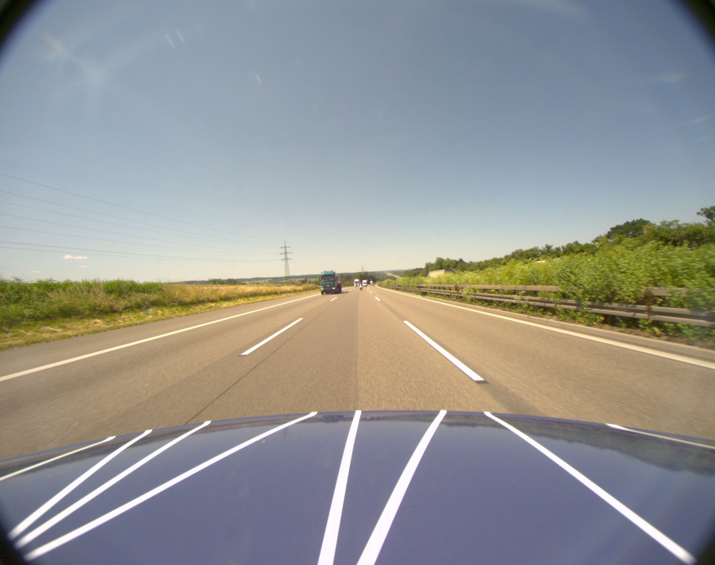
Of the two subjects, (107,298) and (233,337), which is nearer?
(233,337)

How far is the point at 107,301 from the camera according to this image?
14.2m

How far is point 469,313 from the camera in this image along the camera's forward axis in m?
12.1

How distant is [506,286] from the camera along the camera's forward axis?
11.7 m

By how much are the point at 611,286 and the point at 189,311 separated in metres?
22.9

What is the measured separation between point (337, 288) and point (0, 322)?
31420 millimetres

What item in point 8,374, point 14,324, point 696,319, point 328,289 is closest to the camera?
point 696,319

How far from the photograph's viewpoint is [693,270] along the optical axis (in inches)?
198

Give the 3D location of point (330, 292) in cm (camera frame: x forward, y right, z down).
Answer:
(3995, -445, 109)

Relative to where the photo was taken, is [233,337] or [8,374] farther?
[233,337]

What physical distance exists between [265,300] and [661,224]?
44.4 meters

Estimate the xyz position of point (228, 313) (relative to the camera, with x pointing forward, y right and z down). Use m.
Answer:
(16.15, -8.38, 1.84)

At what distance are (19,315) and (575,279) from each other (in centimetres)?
2069

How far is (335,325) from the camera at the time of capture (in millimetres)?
10136

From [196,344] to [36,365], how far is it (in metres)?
3.31

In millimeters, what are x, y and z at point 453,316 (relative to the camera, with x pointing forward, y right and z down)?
(11277, 4266, 1398)

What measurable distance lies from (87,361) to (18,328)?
7.53m

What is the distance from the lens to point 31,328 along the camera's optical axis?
10313 mm

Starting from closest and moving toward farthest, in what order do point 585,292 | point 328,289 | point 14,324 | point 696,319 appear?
point 696,319 → point 585,292 → point 14,324 → point 328,289

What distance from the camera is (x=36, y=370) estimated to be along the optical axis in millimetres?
5601

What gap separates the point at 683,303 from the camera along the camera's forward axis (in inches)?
205

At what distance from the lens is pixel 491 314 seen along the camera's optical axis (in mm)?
11321
